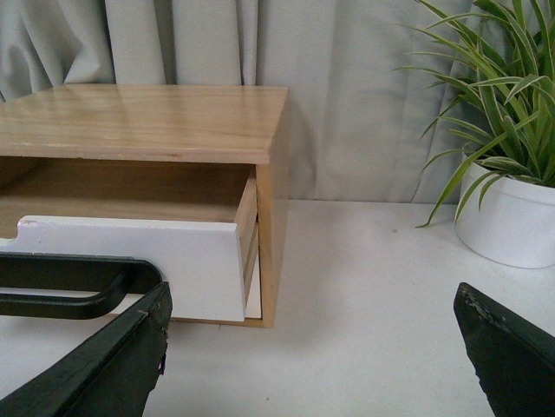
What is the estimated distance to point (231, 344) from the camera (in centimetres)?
36.8

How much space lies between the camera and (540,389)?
70 millimetres

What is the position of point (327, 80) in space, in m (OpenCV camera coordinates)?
(0.073, -0.197, 0.512)

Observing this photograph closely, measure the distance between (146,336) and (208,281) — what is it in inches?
5.53

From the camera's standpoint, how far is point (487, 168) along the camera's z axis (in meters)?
0.456

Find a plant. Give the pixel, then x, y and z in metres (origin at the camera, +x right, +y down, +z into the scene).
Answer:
(513, 130), at (0.286, -0.099, 0.415)

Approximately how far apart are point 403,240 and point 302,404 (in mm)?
310

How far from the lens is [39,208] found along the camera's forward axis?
1.191 ft

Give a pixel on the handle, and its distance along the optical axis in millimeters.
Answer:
(70,287), 229 millimeters

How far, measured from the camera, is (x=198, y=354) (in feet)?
1.173

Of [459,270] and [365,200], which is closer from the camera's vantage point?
[459,270]

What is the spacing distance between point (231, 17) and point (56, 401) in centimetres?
50.1

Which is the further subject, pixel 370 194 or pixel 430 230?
pixel 370 194

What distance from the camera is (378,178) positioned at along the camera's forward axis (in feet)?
1.982

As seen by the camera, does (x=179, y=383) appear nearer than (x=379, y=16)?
Yes

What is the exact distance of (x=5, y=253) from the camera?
0.224 m

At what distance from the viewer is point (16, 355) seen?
355 mm

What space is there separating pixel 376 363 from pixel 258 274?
151mm

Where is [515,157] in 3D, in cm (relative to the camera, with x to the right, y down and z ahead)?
(32.2, -7.5, 46.4)

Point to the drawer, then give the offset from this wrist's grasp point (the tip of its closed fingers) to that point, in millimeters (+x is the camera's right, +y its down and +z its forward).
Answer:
(155, 261), offset (-85, 8, 118)
